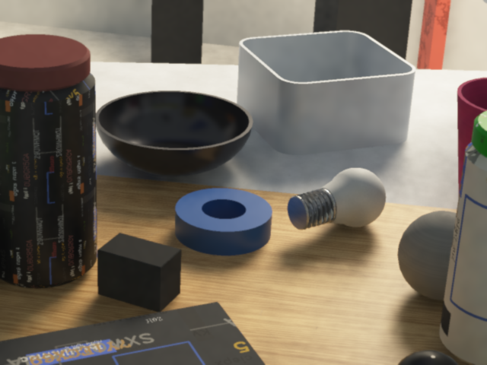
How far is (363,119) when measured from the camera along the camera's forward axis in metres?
0.957

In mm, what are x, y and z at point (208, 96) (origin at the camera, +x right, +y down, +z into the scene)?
(-29, -73, 955)

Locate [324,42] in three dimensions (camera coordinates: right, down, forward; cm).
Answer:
(7.6, -13.1, 105.2)

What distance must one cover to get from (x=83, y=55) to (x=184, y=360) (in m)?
0.197

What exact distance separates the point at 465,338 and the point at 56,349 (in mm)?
239

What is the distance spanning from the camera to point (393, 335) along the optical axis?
27.51 inches

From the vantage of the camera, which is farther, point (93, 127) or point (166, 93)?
point (166, 93)

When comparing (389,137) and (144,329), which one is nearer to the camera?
(144,329)

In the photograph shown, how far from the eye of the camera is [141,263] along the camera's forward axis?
2.300 ft

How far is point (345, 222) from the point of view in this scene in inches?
32.01

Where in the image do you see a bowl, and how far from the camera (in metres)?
(173, 130), 0.956 metres

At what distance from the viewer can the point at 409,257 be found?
2.359 ft

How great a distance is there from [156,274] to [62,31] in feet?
11.443

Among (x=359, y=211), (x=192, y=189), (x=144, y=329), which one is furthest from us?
(x=192, y=189)

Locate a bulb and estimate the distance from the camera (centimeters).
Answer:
[340, 201], 80.1 centimeters

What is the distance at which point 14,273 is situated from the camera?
28.35 inches

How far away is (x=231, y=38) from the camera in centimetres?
400.7

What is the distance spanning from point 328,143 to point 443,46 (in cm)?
283.3

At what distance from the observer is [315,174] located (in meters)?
0.915
